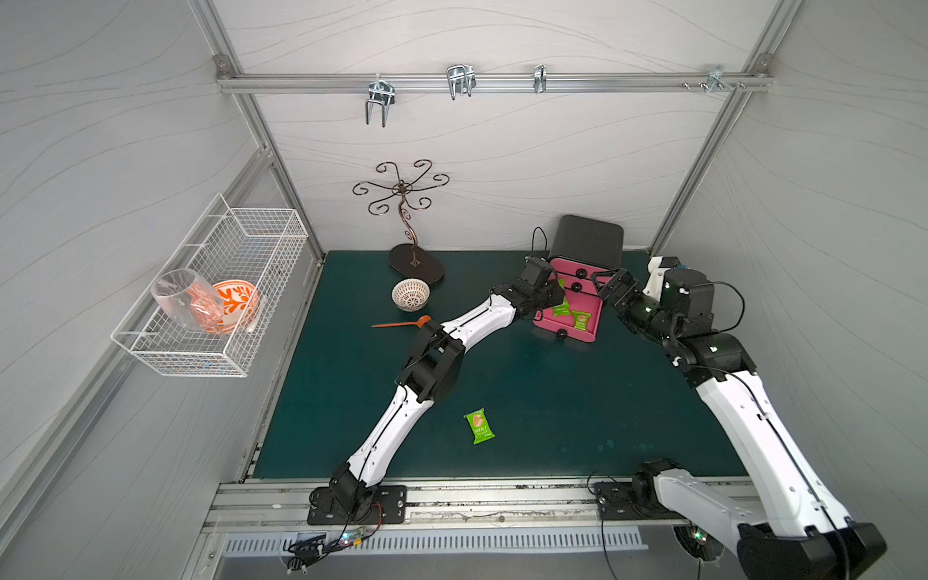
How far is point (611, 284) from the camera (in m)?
0.637
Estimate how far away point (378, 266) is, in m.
1.199
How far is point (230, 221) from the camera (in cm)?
77.9
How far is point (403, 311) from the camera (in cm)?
106.9
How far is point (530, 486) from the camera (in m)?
0.788
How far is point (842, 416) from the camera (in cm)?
47.9
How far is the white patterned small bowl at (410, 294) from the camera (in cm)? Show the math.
Edge pixels: (403, 310), (418, 279)
Actual size ≈ 10.8 cm
Size in the image = √((418 − 403)² + (310 − 279)²) = 34 px
Focal length ≈ 350 px
Distance = focal length × actual size / size in the image = 350 × 10.8 / 34 = 111.2 cm
